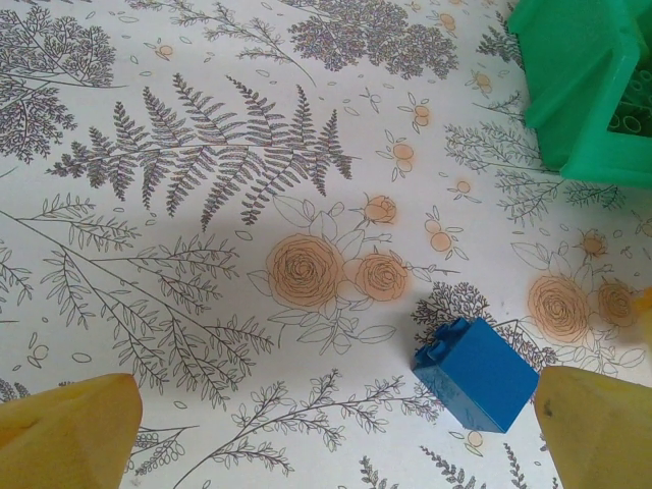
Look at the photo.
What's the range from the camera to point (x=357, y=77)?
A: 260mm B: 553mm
A
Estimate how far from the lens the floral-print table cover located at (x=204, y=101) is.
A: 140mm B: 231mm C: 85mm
B
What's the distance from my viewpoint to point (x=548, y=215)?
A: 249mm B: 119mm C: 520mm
A
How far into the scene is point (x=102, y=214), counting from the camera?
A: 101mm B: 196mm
B
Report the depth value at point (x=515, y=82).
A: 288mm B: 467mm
A
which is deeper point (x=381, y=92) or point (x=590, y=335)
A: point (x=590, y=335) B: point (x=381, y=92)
B
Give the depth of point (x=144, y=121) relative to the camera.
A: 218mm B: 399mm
A
